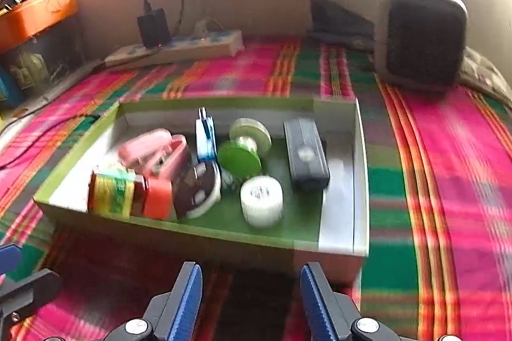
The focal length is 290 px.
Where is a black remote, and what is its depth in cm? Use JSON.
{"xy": [305, 154], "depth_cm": 20.1}
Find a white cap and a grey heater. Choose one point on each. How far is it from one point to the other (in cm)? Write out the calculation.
White cap: at (262, 199), depth ~ 18.3 cm
Grey heater: at (421, 36), depth ~ 25.3 cm
Difference across the image ~ 26.6 cm
Depth difference = 25.3 - 18.3 = 7.0 cm
Straight-line distance = sqrt(difference across the image**2 + depth difference**2) = sqrt(26.6**2 + 7.0**2) = 27.5 cm
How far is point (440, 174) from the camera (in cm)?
20.8
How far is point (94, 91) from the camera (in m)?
0.42
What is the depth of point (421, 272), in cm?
15.4
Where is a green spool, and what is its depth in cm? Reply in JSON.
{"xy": [243, 149], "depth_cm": 20.3}
